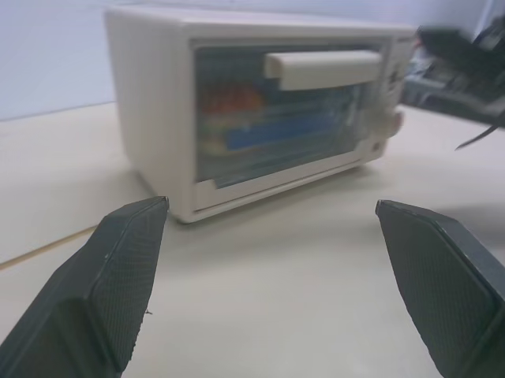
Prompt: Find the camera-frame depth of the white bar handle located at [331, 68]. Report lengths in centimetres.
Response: about 26.3 cm

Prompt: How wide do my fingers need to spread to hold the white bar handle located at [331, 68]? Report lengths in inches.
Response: about 1.2 in

